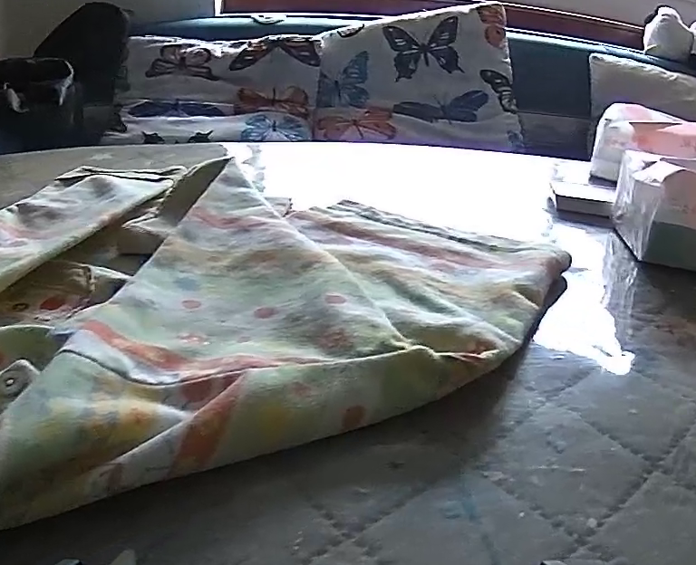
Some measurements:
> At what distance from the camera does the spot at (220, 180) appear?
roughly 40.5 cm
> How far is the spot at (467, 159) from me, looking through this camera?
roughly 60.0 cm
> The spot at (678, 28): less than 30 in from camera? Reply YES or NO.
NO
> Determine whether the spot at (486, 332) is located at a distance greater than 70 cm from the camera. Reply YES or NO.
NO
